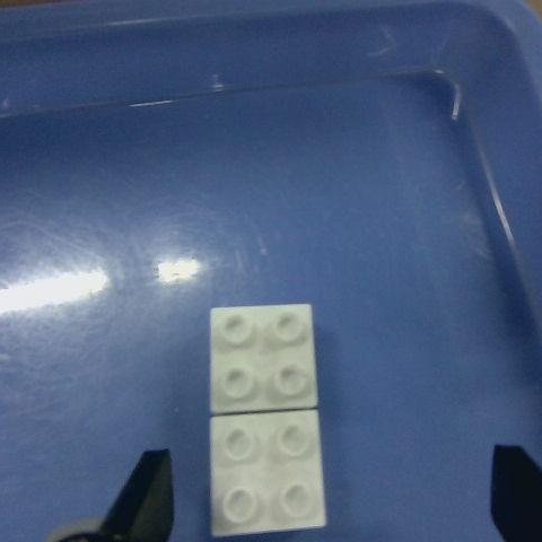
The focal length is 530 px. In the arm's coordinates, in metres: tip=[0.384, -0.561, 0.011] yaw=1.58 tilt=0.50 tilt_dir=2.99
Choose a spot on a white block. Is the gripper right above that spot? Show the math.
White block: pixel (267, 468)
Going straight down, the gripper lands at: (322, 461)
Gap right in the image ~ -0.019 m
Gap up in the image ~ -0.003 m
Image right, in the arm's axes = (cos(yaw), sin(yaw)) = (cos(1.58), sin(1.58)) = (-0.009, 1.000)
Image up, in the arm's axes = (-sin(yaw), cos(yaw)) = (-1.000, -0.009)
Move = gap right * image right + gap up * image up = -0.019 * (-0.009, 1.000) + (-0.003) * (-1.000, -0.009) = (0.003, -0.019) m
New position = tip + move = (0.384, -0.561) + (0.003, -0.019) = (0.387, -0.580) m
Distance to move = sqrt(0.003**2 + (-0.019)**2) = 0.019 m
Lined up (within 0.02 m)? 0.019 < 0.02, so yes
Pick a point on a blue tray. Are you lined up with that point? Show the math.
Blue tray: pixel (146, 164)
Going straight down, the gripper lands at: (322, 461)
Gap right in the image ~ -0.066 m
Gap up in the image ~ 0.109 m
Image right, in the arm's axes = (cos(yaw), sin(yaw)) = (cos(1.58), sin(1.58)) = (-0.009, 1.000)
Image up, in the arm's axes = (-sin(yaw), cos(yaw)) = (-1.000, -0.009)
Move = gap right * image right + gap up * image up = -0.066 * (-0.009, 1.000) + 0.109 * (-1.000, -0.009) = (-0.108, -0.067) m
New position = tip + move = (0.384, -0.561) + (-0.108, -0.067) = (0.276, -0.628) m
Distance to move = sqrt((-0.108)**2 + (-0.067)**2) = 0.127 m
Lined up (within 0.02 m)? 0.127 >= 0.02, so no
